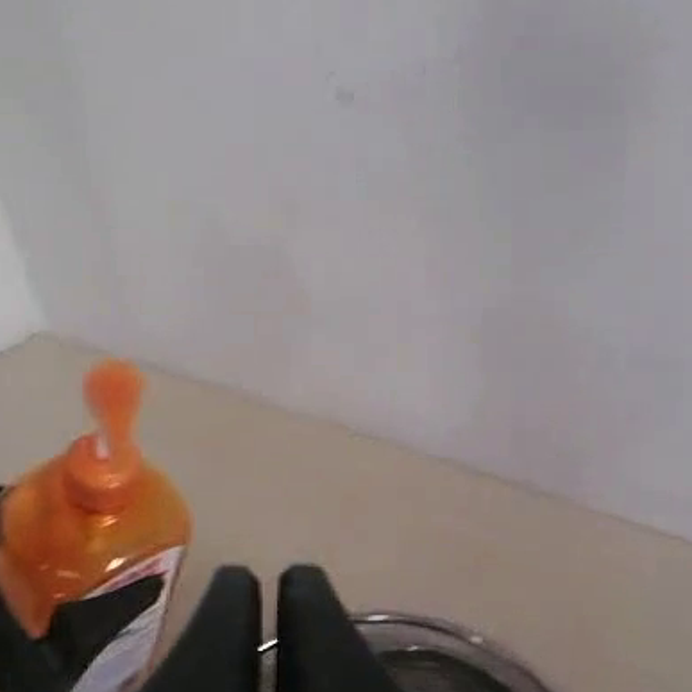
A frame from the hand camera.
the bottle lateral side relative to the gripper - left
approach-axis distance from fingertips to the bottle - 0.243 m
